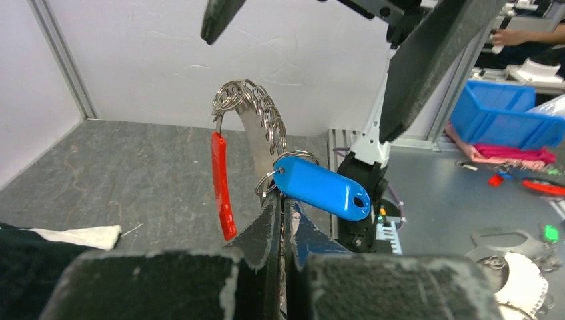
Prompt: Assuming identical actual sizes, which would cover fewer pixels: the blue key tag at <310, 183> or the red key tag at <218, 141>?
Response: the red key tag

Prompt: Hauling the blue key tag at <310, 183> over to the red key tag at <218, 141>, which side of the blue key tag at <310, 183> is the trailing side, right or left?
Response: right

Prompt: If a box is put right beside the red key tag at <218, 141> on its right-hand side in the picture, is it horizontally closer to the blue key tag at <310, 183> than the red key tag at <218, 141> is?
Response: yes

